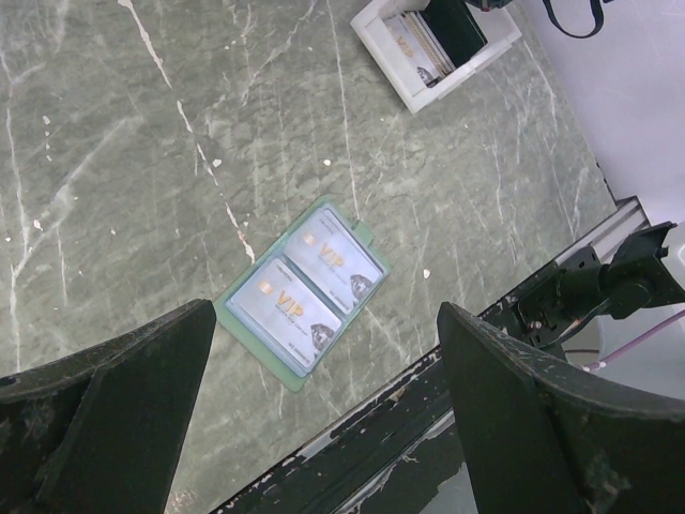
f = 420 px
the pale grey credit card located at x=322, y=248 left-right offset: left by 0.8in
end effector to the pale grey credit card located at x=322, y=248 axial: 7.0in
